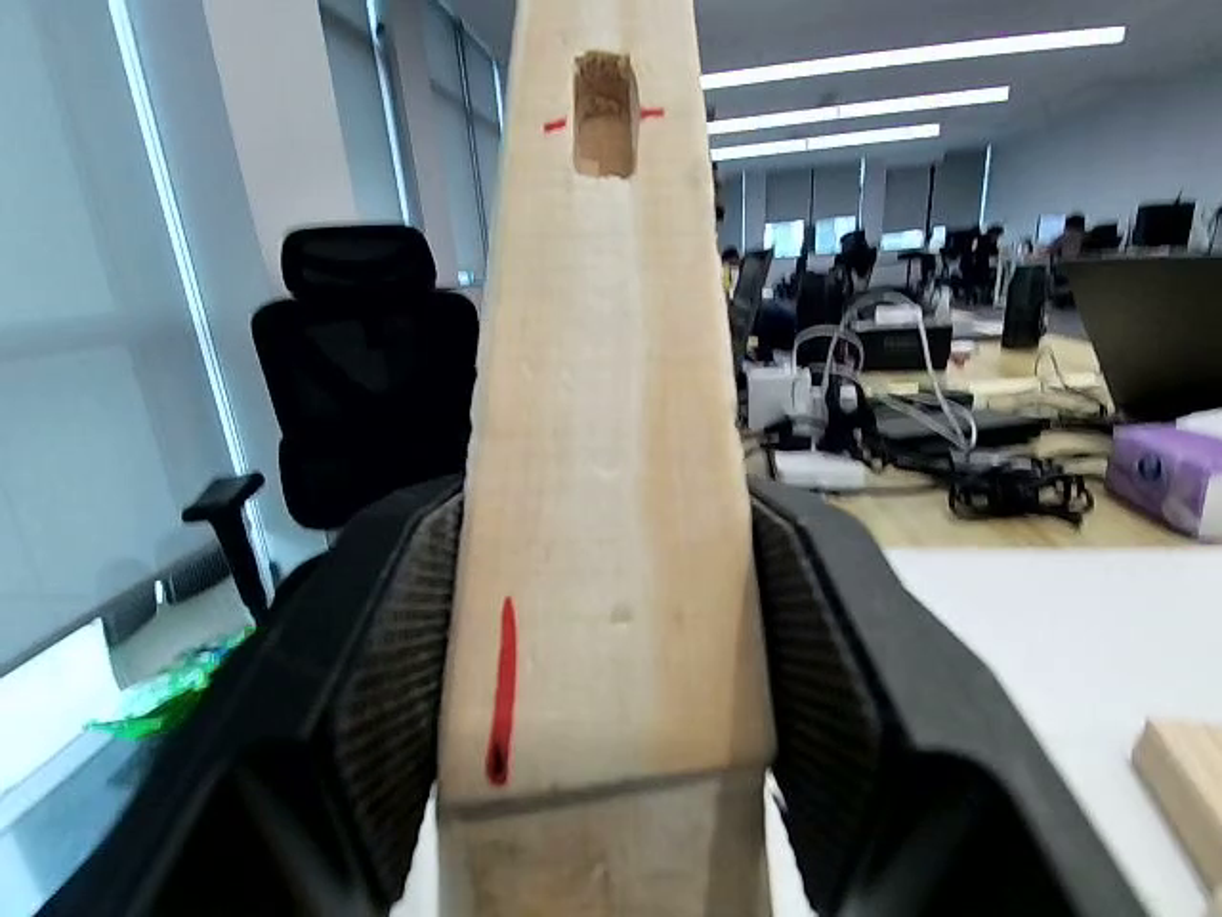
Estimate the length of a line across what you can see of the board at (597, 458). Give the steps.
True size ≈ 3.8 cm
Opposite edges: (470, 458), (739, 458)
Apparent size = 739 − 470 = 269 px
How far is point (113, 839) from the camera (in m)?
0.045
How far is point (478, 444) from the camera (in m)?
0.082
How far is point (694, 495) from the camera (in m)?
0.078
